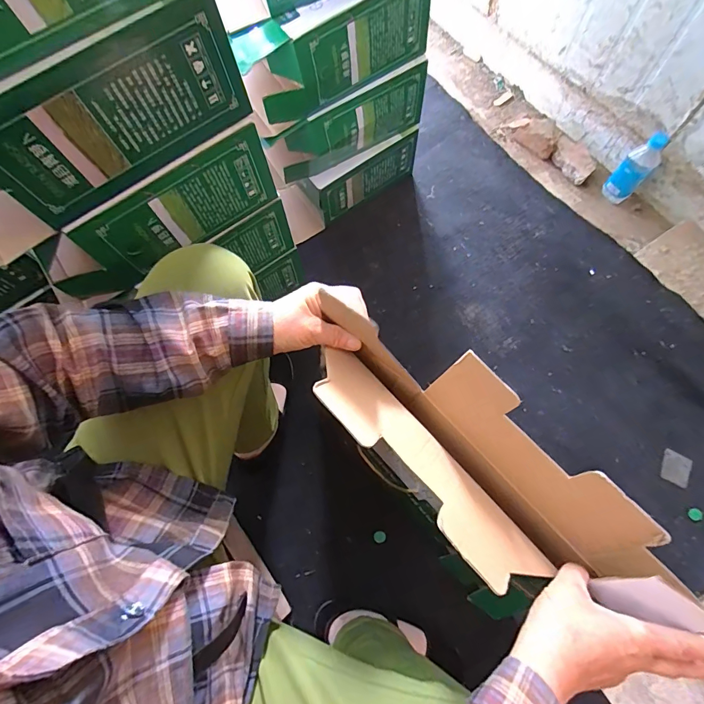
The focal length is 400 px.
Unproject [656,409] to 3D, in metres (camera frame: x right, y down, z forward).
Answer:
(0.602, 0.113, 0.783)

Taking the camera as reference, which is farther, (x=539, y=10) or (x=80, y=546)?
(x=539, y=10)

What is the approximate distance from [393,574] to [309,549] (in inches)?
6.18

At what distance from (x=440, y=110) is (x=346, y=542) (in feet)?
3.60

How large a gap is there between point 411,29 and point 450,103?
1.474 ft

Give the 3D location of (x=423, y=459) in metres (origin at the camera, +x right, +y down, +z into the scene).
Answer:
(0.065, 0.099, 0.365)

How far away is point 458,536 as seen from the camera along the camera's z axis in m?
0.32

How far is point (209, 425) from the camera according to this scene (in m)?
0.50

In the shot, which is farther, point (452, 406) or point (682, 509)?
point (682, 509)

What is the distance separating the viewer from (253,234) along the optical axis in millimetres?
658

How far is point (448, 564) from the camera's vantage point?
0.68 meters

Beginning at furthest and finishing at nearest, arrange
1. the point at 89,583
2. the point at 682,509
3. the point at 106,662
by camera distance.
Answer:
the point at 682,509 > the point at 89,583 > the point at 106,662

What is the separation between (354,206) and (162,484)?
77.0 centimetres

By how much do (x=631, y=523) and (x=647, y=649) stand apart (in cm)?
9.0

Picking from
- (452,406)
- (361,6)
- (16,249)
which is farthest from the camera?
(361,6)

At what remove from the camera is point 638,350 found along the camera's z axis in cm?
80.4

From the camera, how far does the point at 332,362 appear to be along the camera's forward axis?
39.4 centimetres

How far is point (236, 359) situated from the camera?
39.9cm

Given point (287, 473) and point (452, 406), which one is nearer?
point (452, 406)

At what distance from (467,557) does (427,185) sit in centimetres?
91.3

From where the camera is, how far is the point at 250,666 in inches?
14.57

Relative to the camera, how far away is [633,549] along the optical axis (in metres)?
0.33

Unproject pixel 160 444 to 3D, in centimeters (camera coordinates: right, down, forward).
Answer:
(-23.7, 11.4, 48.9)
